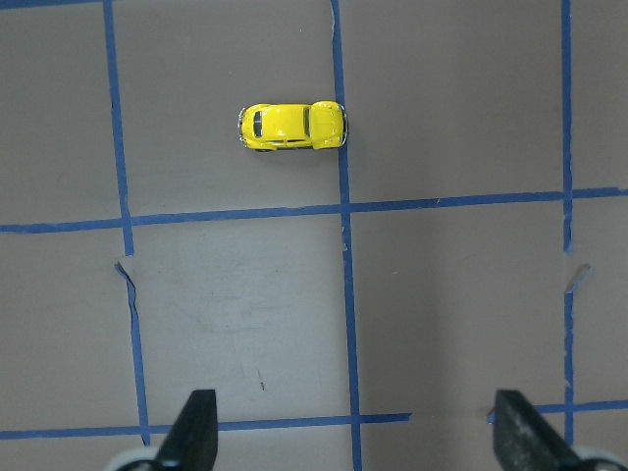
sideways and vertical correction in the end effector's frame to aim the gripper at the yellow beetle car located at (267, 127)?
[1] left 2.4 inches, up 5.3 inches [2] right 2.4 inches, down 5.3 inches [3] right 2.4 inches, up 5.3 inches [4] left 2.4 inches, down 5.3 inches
1
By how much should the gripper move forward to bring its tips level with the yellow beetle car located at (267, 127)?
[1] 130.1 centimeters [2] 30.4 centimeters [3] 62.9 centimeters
2
